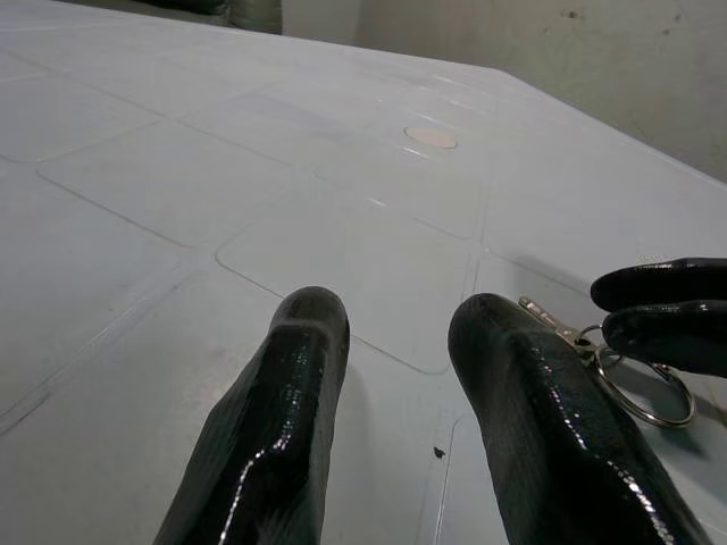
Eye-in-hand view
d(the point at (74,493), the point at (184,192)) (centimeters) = 14.8
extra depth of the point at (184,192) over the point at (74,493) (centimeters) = 11.9
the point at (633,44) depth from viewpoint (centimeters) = 86.7
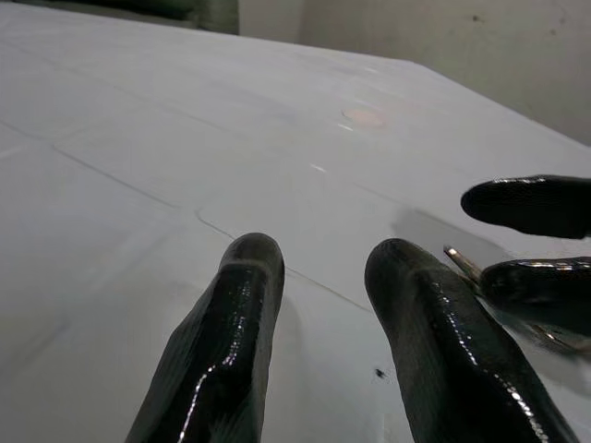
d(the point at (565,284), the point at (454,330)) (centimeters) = 8.9
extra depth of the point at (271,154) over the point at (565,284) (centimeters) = 12.9
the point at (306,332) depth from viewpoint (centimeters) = 13.2
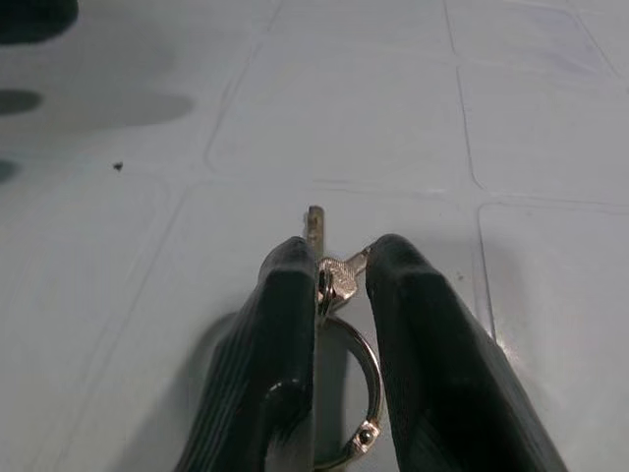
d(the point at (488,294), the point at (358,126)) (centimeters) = 8.8
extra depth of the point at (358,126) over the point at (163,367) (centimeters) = 6.7
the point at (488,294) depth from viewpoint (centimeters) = 12.7
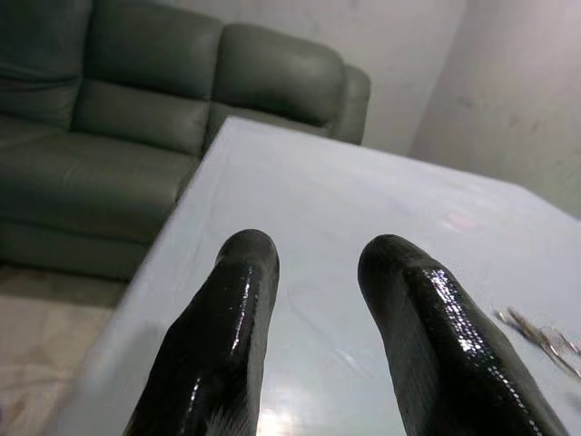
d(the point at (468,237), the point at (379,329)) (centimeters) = 43.4
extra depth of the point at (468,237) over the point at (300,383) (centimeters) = 29.2
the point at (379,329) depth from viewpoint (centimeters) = 9.3
